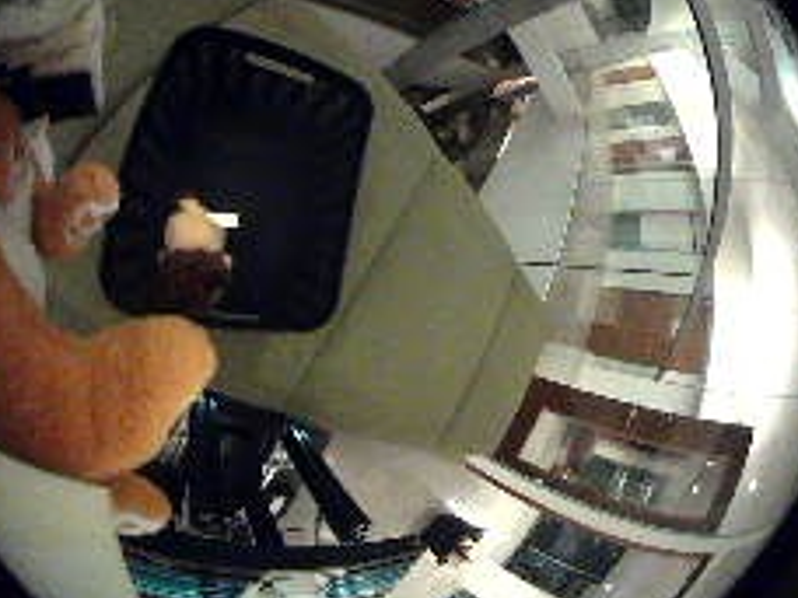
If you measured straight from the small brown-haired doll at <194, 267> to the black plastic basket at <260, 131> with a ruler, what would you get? 27.3 cm.
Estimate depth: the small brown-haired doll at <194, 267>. 27.2 cm.
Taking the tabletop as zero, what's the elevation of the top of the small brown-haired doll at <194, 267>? 13.8 cm.
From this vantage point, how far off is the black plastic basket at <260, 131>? 40.5 cm.
